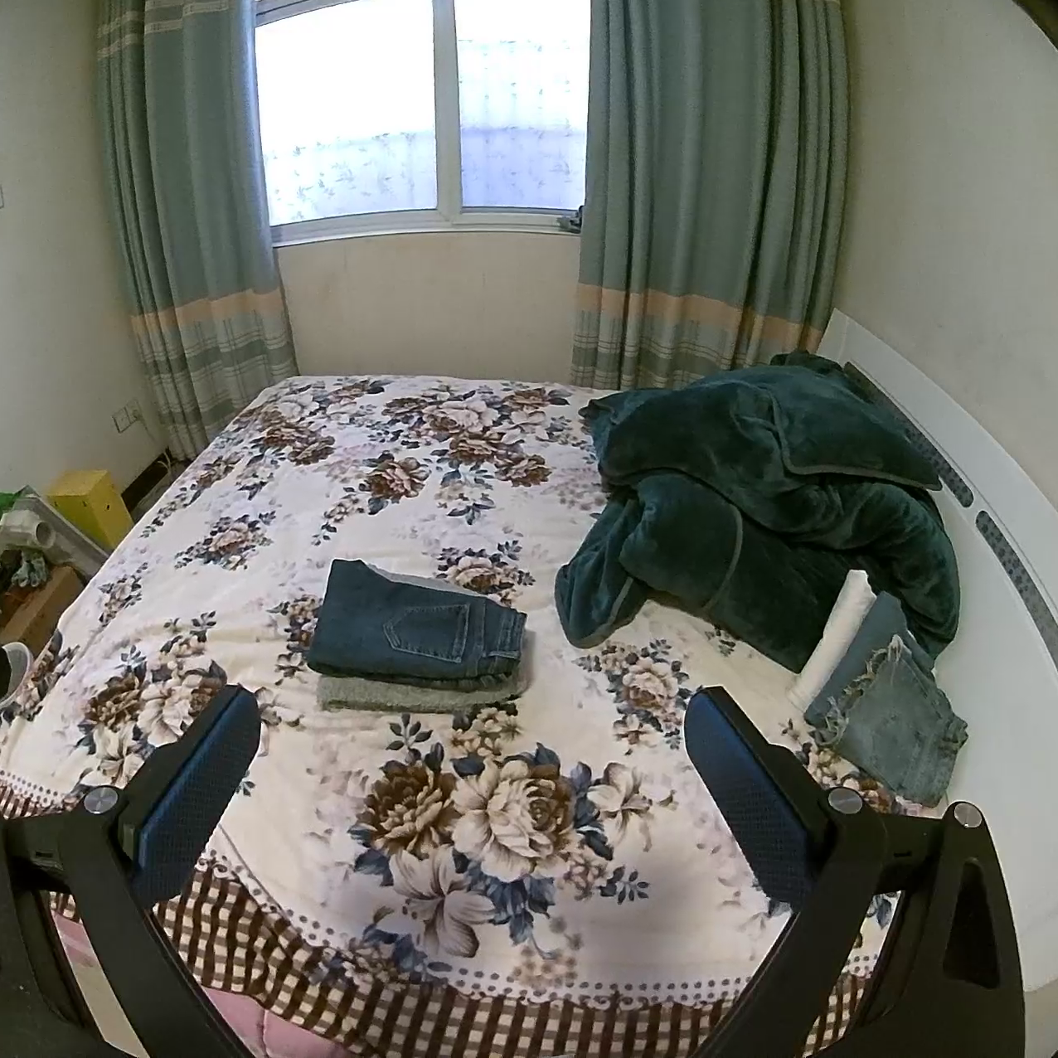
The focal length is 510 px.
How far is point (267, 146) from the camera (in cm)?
139.6
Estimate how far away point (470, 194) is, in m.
1.492
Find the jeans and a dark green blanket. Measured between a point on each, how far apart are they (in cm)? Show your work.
Jeans: pixel (398, 629), depth ≈ 73.2 cm
Dark green blanket: pixel (753, 487), depth ≈ 75.2 cm
Difference across the image ≈ 61.6 cm
Depth difference = 75.2 − 73.2 = 2.0 cm
Distance = √(difference across the image² + depth difference²) = √(61.6² + 2.0²) = 61.6 cm
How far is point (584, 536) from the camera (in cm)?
100.8
